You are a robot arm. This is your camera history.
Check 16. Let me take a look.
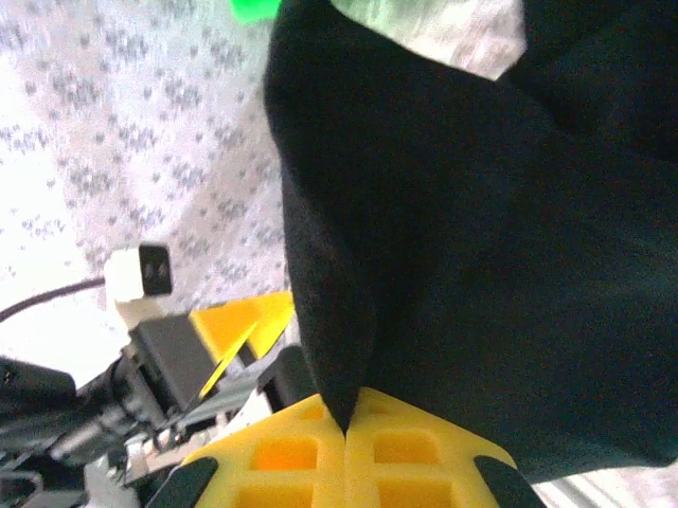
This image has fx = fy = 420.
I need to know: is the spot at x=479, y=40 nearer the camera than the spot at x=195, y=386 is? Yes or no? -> no
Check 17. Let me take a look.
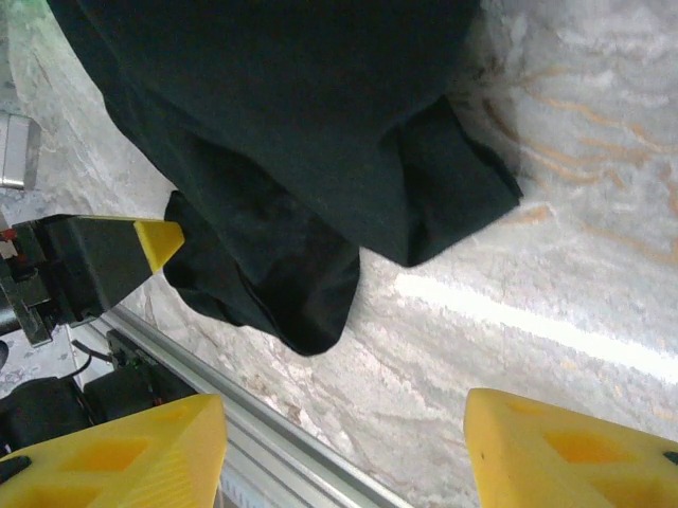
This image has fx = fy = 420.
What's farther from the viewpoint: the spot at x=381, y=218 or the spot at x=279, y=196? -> the spot at x=279, y=196
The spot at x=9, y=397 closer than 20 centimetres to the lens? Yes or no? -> no
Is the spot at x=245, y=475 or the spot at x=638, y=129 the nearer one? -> the spot at x=638, y=129
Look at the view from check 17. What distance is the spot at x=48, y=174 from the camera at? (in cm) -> 53.6 centimetres
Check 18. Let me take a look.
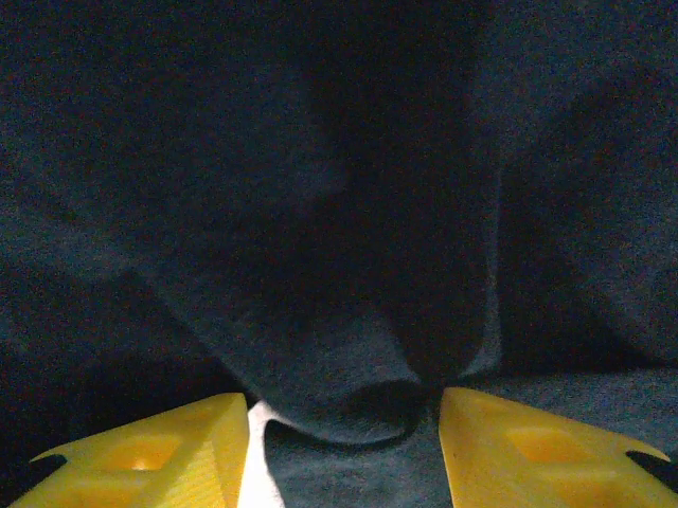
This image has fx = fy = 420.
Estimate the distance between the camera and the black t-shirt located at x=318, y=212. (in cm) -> 8.8 centimetres
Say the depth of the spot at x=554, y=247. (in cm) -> 8.7 centimetres
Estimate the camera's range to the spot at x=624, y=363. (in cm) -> 9.5 centimetres
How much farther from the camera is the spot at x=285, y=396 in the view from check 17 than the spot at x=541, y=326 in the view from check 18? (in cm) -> 22.8 centimetres
